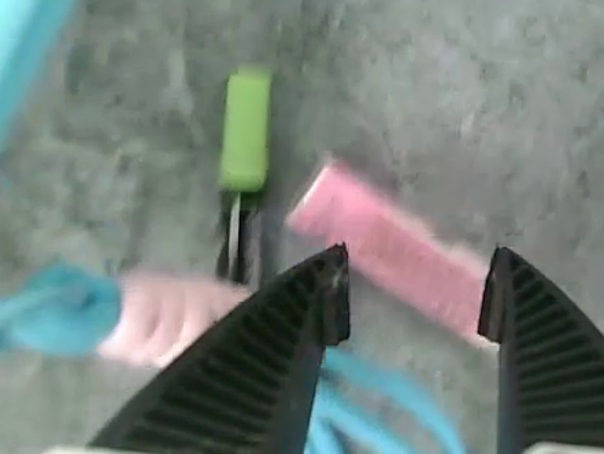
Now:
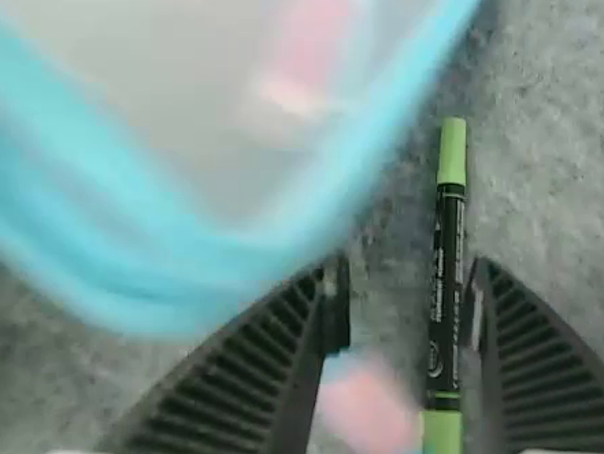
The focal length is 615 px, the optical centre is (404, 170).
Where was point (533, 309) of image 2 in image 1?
on the gripper
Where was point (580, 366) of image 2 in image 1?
on the gripper
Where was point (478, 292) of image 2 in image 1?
on the gripper
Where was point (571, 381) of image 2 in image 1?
on the gripper
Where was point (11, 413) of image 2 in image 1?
out of view
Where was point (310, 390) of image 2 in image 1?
on the gripper
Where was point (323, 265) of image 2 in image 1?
on the gripper
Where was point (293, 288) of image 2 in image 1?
on the gripper
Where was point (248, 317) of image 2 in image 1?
on the gripper
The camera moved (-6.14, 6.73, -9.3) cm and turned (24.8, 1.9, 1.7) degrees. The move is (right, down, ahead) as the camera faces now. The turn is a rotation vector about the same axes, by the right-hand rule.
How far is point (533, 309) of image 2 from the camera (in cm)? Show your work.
Same point in image 1: it moves with the camera, so can't triangulate
Depth ≈ 11.3 cm
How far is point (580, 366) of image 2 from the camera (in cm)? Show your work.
Same point in image 1: it moves with the camera, so can't triangulate
Depth ≈ 9.8 cm
